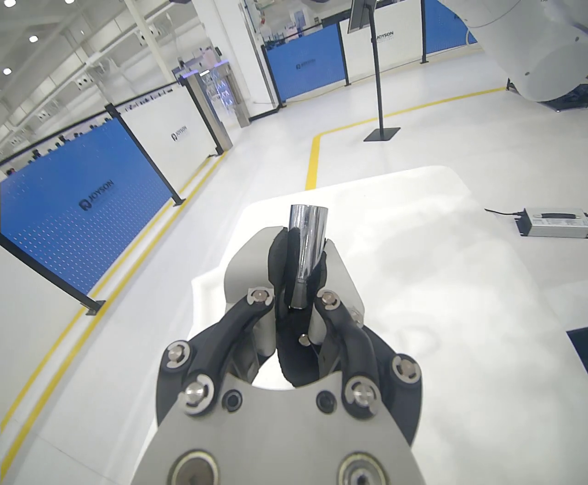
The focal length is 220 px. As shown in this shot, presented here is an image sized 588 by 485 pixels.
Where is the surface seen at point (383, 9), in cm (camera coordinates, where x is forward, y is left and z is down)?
(339.4, -174.0, -402.8)

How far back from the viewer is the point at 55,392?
1248mm

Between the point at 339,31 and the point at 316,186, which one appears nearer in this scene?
the point at 316,186

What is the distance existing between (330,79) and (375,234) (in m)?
5.253

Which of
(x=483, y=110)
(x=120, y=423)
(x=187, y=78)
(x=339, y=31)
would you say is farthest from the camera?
(x=339, y=31)

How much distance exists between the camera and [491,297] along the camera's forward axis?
305mm

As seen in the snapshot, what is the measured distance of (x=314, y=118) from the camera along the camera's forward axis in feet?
11.398

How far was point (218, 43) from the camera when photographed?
3.956 m

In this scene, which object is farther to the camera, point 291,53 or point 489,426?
point 291,53

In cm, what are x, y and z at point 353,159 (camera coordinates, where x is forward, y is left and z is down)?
(208.3, -69.3, -83.1)

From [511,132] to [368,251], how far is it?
7.086ft

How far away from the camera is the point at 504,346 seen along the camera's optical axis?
259 mm

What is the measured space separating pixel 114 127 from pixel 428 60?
202.18 inches

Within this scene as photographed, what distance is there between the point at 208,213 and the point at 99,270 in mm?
1086

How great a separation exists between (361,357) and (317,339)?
0.076ft

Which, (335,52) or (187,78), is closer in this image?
(187,78)

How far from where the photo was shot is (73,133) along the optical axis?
1.732 meters

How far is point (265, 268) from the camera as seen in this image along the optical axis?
9.0 centimetres

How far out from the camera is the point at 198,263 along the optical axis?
67.54 inches

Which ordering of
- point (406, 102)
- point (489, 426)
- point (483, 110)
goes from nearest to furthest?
point (489, 426), point (483, 110), point (406, 102)

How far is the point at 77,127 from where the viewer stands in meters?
1.770

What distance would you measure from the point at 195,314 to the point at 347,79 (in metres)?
5.467

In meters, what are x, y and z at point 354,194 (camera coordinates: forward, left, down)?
(0.593, -0.199, -0.140)
